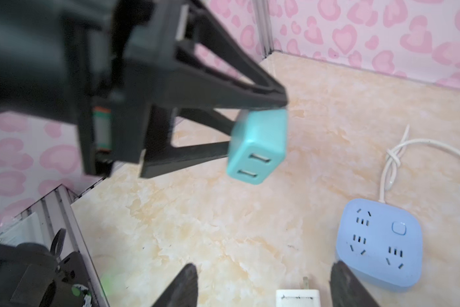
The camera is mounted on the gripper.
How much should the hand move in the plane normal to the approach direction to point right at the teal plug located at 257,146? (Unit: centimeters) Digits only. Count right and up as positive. [-0.3, 3.9]
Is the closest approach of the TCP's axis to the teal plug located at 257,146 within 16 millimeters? No.
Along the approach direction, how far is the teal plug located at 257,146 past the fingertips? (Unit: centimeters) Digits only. 4.0
